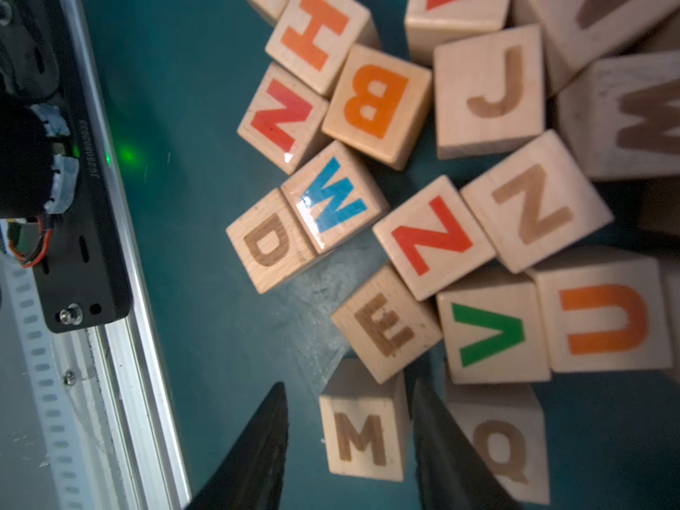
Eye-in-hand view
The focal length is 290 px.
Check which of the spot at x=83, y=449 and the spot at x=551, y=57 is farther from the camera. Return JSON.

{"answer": "spot at x=83, y=449"}

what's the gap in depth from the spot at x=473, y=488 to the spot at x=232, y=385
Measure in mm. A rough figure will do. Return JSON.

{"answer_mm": 104}

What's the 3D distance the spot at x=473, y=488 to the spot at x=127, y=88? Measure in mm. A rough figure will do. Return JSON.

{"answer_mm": 228}

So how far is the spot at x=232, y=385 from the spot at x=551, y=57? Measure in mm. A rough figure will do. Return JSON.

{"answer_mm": 193}

